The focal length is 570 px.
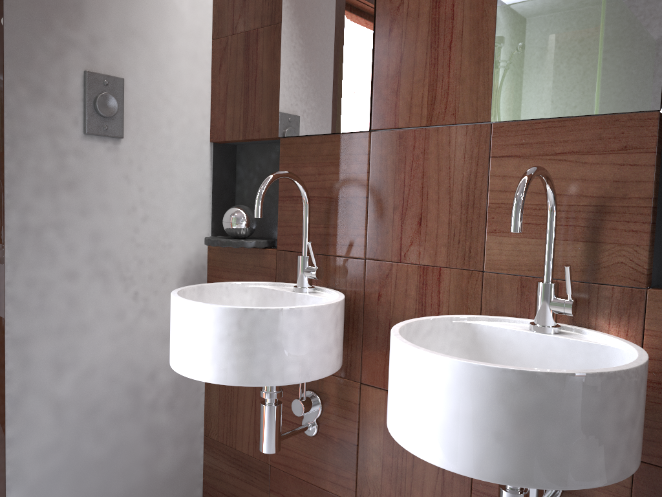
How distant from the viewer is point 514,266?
3.91 ft

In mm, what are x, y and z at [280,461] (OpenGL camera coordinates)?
(-147, -613, -1655)

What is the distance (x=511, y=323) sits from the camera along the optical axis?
3.82 ft

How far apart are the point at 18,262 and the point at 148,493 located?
31.9 inches

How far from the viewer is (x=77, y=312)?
1529mm

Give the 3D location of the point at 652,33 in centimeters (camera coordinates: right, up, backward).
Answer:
(57, 38, -101)

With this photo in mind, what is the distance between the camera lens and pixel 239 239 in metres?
1.70

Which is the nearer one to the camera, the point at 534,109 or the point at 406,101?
the point at 534,109

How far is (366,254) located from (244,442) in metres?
0.75

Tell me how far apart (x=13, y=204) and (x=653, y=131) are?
1.39 m

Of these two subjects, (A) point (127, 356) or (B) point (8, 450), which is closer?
(B) point (8, 450)

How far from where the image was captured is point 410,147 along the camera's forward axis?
1.35 meters

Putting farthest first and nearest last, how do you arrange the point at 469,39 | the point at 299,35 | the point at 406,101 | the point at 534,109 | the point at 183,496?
the point at 183,496, the point at 299,35, the point at 406,101, the point at 469,39, the point at 534,109

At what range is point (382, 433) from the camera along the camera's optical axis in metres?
1.42

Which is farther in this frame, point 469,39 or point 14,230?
point 14,230

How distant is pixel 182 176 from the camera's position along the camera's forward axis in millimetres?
1750

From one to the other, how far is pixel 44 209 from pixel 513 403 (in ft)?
3.97

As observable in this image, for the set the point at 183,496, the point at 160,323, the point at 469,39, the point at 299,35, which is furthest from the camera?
the point at 183,496

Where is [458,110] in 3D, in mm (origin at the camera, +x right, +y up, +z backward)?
(280, 304, -1263)

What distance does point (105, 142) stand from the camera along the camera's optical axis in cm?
155

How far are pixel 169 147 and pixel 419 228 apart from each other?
82cm

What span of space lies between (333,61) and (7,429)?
4.03 feet

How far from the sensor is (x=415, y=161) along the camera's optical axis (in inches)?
52.7
